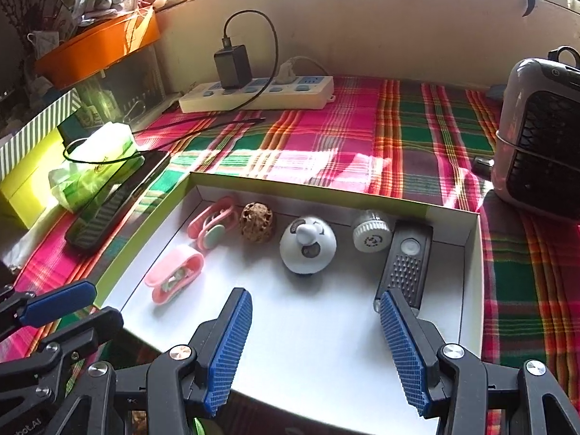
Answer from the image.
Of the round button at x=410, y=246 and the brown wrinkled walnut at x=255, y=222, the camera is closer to the round button.
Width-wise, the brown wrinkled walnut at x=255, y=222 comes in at 2.5 cm.
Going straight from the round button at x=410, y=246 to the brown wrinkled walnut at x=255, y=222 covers 10.6 cm.
